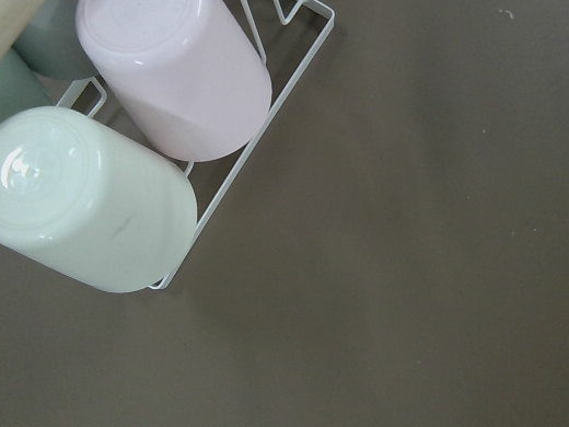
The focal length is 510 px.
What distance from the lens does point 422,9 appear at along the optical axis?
0.361 m

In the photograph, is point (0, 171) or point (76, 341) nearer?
point (0, 171)

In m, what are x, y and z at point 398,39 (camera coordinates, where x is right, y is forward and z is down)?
(0.082, 0.358, -0.124)

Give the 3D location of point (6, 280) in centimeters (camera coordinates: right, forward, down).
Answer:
(-18.5, 34.7, 4.5)

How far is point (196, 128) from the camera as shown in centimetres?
23.6

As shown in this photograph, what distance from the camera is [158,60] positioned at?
201 millimetres

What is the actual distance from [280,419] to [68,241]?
0.199 m

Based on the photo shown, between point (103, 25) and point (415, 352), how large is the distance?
26.0 centimetres

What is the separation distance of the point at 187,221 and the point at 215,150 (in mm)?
38

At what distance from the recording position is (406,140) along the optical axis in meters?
0.348

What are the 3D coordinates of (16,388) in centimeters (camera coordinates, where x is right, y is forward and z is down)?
(-17.2, 33.7, 11.3)

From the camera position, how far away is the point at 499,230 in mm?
337

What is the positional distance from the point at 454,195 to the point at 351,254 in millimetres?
81

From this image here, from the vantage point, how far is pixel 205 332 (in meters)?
0.337

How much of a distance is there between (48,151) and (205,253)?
16.5 cm

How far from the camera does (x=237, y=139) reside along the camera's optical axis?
0.836ft

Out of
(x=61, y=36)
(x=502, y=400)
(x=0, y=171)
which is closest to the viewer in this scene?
(x=0, y=171)

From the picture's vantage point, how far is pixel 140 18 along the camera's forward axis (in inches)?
7.90

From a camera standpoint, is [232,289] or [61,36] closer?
[61,36]

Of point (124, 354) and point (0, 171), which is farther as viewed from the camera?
point (124, 354)

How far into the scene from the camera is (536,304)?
330 mm

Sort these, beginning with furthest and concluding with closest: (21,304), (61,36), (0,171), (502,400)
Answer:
(21,304) → (502,400) → (61,36) → (0,171)

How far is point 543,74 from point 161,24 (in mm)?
277
